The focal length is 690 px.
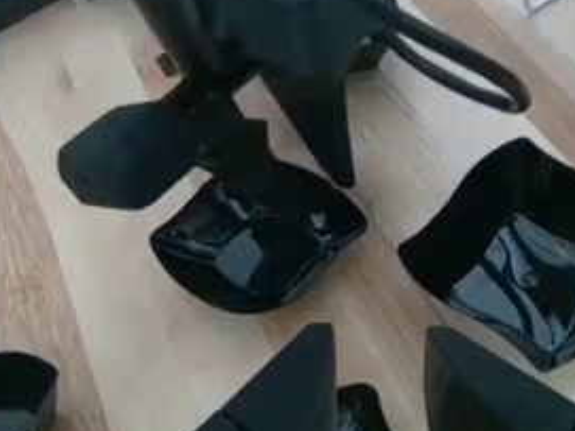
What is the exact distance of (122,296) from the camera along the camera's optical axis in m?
0.364

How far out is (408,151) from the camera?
0.367 m

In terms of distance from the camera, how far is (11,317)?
14.81 inches

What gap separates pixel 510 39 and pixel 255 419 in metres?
0.368

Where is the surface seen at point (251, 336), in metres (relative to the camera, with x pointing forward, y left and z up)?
(0.330, 0.017, -0.058)

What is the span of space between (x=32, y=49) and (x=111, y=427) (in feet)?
0.997

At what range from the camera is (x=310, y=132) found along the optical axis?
33.2cm

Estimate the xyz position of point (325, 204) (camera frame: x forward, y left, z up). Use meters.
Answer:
(0.341, -0.019, 0.005)

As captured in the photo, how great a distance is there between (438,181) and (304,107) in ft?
0.266

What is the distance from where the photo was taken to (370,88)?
1.313 feet

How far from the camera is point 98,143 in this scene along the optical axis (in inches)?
10.82

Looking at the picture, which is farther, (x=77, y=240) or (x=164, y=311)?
(x=77, y=240)

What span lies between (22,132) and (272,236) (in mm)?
217

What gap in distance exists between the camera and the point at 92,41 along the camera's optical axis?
0.495 meters

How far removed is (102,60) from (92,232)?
14.4 centimetres

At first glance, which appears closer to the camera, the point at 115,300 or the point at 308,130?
the point at 308,130

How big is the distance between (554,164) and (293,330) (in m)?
0.141

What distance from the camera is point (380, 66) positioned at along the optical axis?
407 millimetres

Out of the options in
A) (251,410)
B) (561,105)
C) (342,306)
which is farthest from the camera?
(561,105)

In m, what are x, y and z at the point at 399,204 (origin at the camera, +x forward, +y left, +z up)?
(0.350, -0.058, 0.005)

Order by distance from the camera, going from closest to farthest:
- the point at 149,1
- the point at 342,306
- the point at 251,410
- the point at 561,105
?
the point at 251,410, the point at 149,1, the point at 342,306, the point at 561,105

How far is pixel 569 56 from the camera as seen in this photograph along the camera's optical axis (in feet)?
1.231

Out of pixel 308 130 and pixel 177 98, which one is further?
pixel 308 130
